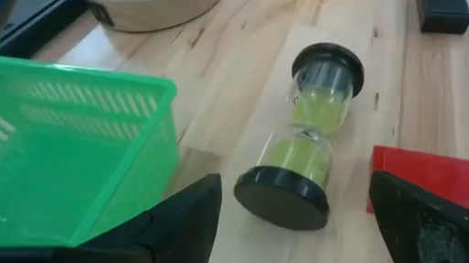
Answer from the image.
(1) Which side of the red block @ (461,180), left or right in the camera view, faces away from the black end cap @ (280,194)?
Solution: right
(2) Seen from the camera, is the motion left or right when the hand shifts sideways from where the red block @ (461,180) is to where the black end cap @ (280,194) is?
Solution: left
(3) To move the green bin @ (78,151) to the centre of the picture, should it be slid left or right?
Solution: right
